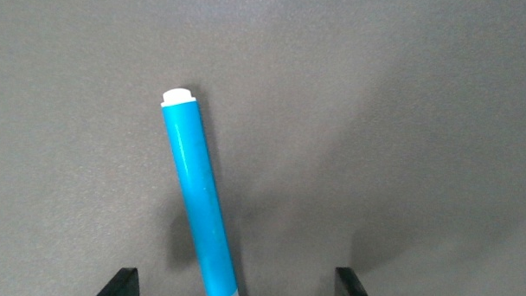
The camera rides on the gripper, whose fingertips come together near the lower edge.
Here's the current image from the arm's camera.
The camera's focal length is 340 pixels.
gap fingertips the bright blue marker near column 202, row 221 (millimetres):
38
